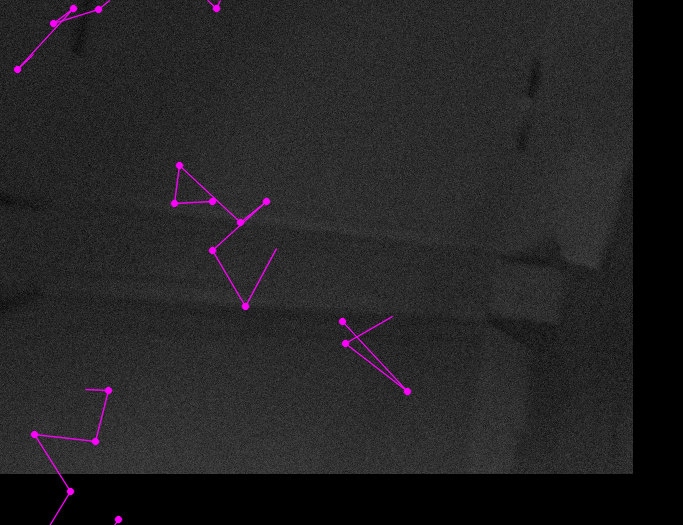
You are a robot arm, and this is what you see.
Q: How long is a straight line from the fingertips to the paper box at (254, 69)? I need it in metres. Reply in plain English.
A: My estimate: 0.170 m.
